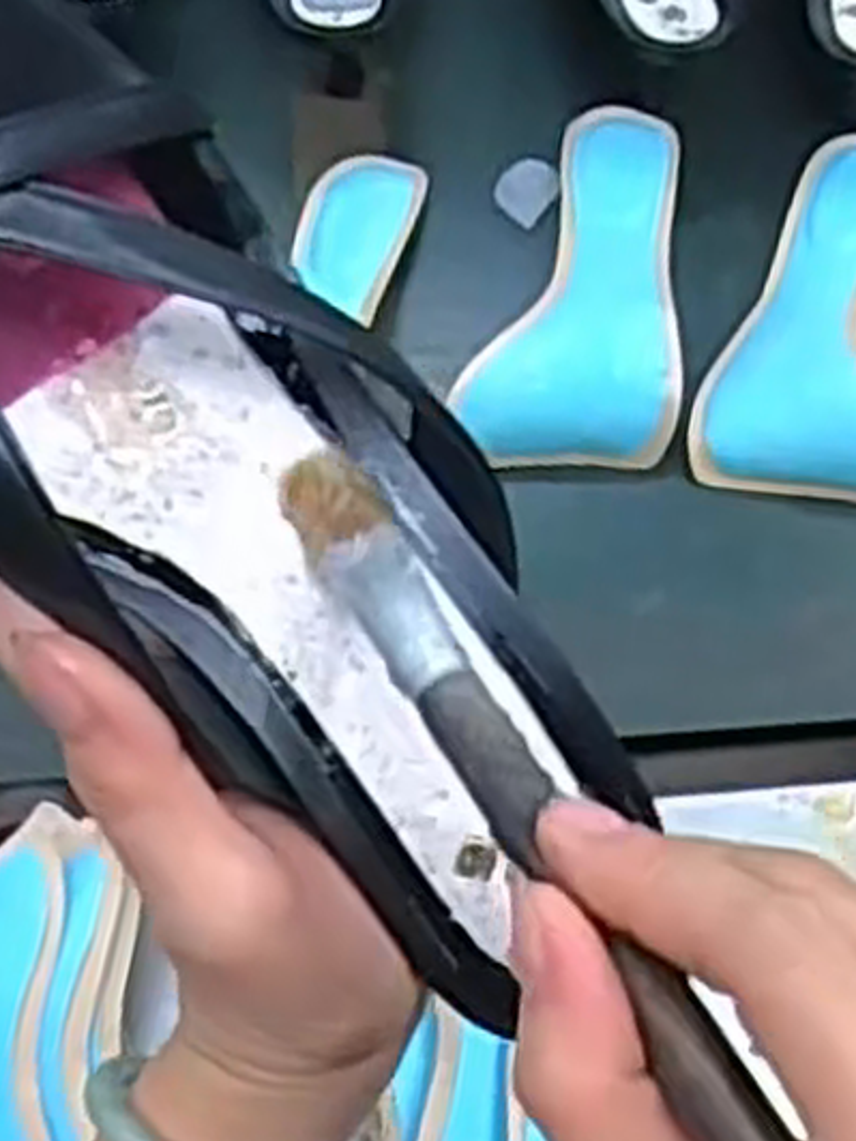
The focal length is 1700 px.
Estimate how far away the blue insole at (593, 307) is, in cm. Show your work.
Edges: (593, 108), (586, 468)
Real size ≈ 14.9 cm
Size in the image = √((593 - 586)² + (468 - 108)²) = 360 px
Distance = focal length × real size / size in the image = 1700 × 14.9 / 360 = 70.4 cm
